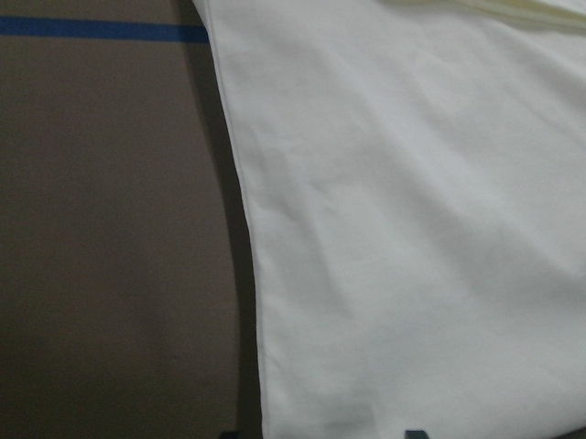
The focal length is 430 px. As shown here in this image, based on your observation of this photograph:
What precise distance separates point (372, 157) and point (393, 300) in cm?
7.0

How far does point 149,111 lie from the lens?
0.638 feet

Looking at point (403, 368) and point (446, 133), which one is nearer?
point (403, 368)

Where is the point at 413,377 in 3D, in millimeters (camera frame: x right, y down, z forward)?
(52, 68, 186)

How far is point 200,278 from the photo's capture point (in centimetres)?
17.9

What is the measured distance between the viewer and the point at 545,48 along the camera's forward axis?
0.267m

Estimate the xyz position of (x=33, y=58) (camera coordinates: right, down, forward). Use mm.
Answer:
(-116, -73, 188)

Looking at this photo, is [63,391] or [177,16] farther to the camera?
[177,16]

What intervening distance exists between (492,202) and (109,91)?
0.641 ft

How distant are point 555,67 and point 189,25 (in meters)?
0.222

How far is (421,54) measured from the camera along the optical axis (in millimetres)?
239

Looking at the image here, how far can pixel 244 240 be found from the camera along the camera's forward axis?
18.9 cm

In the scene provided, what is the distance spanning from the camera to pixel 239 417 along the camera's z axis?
0.550ft

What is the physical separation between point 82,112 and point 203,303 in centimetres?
9.9

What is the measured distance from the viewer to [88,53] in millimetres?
195

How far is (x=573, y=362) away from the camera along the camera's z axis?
0.209 m

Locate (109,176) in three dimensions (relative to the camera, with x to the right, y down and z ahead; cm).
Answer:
(-7.9, -2.0, 18.2)

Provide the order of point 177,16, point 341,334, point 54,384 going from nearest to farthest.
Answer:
1. point 54,384
2. point 341,334
3. point 177,16

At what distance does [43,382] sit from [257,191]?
111 millimetres

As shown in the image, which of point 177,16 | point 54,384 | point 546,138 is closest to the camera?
point 54,384

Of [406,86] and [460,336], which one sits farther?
[406,86]

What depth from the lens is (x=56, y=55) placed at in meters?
0.191
